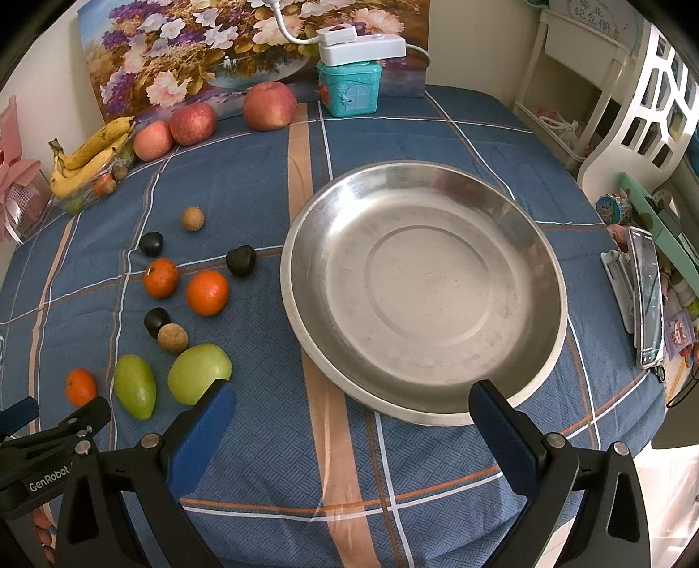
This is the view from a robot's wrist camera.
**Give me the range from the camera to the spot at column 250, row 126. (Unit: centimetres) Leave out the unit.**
34.7

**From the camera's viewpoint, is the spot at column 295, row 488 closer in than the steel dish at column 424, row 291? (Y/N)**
Y

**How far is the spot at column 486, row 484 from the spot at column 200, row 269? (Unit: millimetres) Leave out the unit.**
313

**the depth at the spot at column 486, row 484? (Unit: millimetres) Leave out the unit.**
146

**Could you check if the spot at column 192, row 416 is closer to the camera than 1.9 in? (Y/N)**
N

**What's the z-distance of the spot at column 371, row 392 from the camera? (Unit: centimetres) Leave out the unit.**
16.1

